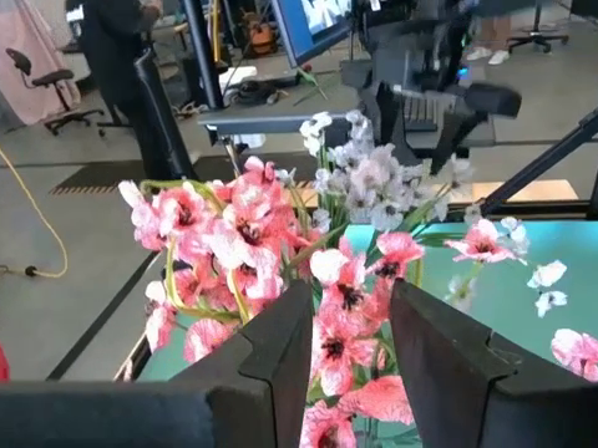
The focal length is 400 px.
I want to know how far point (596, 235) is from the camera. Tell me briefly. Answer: About 0.66 meters from the camera.
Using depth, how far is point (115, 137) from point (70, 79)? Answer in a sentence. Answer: My estimate is 1.28 meters.
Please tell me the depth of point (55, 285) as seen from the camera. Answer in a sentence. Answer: It's roughly 2.36 meters from the lens.
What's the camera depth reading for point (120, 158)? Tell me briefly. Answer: About 3.78 meters from the camera.
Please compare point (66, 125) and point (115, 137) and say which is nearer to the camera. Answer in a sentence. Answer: It looks like point (115, 137) is nearer.
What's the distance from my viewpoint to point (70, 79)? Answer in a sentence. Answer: The depth is 4.85 meters.
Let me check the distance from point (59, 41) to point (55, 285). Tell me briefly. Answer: About 3.82 meters apart.
